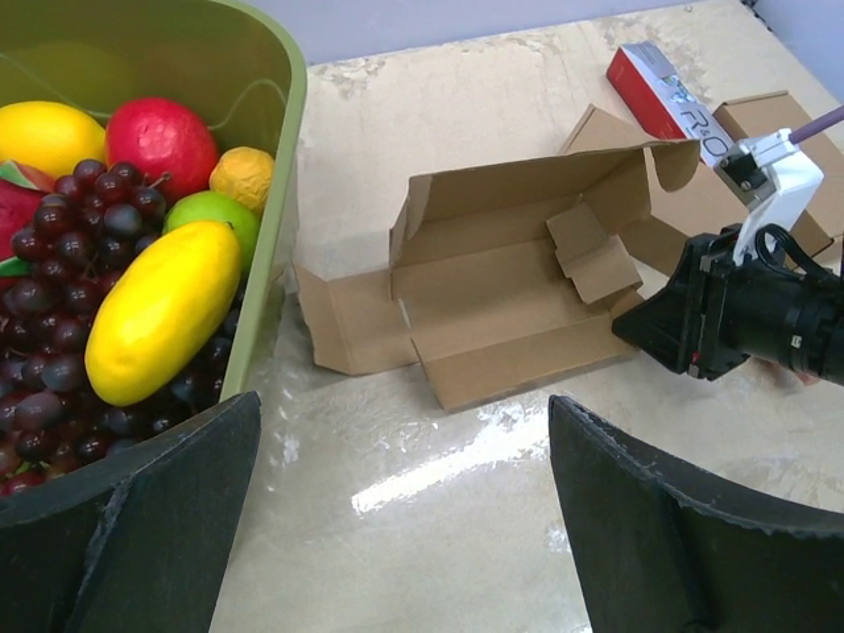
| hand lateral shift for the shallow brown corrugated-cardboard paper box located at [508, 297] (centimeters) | 7.8 right |
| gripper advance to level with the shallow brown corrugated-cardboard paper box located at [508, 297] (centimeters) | 23.4 |
